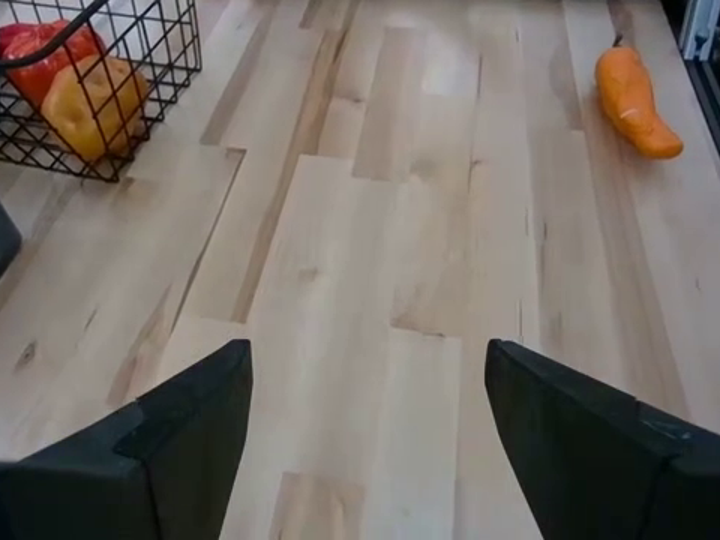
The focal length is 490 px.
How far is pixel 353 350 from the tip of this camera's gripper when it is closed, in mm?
182

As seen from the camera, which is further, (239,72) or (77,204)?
(239,72)

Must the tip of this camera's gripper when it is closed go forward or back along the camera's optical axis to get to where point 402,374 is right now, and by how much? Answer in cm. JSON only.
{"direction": "forward", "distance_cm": 17.1}

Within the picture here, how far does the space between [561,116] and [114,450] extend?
434 mm

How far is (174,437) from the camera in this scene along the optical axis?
64mm

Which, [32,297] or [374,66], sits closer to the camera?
[32,297]

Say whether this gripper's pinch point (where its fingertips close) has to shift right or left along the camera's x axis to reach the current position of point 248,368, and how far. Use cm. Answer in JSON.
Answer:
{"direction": "left", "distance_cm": 2.6}

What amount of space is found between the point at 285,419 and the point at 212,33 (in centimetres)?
40.8

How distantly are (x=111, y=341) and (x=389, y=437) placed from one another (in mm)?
177

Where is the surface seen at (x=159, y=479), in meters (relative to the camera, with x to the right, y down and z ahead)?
(-0.026, 0.027, 0.060)

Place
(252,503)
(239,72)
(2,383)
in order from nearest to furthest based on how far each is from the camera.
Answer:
(252,503) < (2,383) < (239,72)

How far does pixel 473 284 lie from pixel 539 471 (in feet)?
0.77

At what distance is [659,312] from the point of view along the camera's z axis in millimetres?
307

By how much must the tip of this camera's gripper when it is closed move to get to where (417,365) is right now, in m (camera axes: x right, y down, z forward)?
(0.030, 0.035, 0.175)

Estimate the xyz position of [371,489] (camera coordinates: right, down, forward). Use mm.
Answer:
(5, 111, 245)

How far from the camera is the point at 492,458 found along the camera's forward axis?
25.6 centimetres

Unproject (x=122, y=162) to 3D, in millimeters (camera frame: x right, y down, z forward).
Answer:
(-192, -87, 378)

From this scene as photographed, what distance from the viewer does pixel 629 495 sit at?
0.215 feet

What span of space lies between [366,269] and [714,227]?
241 millimetres

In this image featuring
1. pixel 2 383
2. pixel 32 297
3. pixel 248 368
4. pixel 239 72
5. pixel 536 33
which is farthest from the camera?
pixel 536 33

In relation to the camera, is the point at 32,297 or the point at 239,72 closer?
the point at 32,297

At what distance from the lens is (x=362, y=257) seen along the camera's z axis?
329 millimetres

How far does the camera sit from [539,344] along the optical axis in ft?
0.96

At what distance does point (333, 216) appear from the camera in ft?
1.14

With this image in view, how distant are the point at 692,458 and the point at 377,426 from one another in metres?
0.21

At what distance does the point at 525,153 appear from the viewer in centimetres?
38.8

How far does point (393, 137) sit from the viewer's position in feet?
1.30
